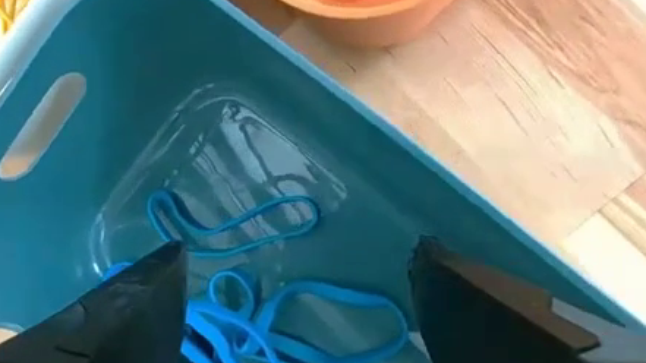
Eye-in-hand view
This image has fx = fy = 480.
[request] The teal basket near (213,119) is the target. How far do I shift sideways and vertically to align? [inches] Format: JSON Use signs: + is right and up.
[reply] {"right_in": -1.3, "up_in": 0.2}
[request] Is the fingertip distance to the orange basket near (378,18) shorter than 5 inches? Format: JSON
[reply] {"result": true}
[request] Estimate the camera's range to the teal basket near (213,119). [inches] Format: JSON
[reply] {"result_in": 8.4}
